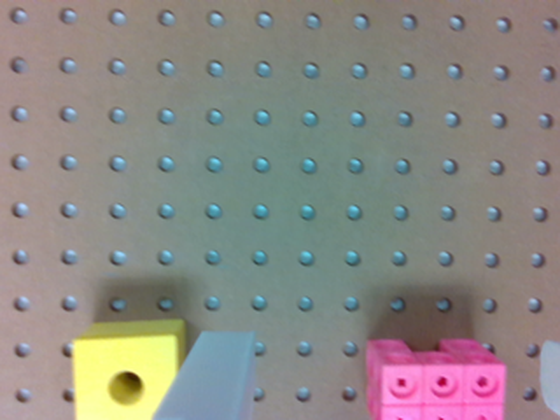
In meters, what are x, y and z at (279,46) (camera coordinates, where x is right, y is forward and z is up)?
(-0.001, 0.284, 0.086)

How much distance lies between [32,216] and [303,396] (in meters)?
0.176

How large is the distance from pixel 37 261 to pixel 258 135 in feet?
0.445

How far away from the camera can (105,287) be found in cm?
29.1

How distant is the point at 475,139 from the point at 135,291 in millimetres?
201

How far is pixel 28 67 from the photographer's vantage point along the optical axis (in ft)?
0.924

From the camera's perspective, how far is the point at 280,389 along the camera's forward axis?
0.298m

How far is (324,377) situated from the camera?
0.298 m

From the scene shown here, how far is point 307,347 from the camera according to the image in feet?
0.979

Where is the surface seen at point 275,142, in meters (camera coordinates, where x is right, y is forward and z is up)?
(-0.003, 0.288, 0.036)

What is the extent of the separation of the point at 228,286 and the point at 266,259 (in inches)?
1.00

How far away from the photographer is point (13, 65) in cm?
28.1

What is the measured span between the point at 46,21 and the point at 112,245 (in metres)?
0.121

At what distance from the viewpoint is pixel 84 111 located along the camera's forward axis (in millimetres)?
284

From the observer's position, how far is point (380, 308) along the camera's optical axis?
0.970 feet

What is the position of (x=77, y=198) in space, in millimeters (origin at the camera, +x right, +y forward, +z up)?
(-108, 287, 5)

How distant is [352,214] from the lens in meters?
0.294

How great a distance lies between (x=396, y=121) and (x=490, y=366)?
13.1 centimetres
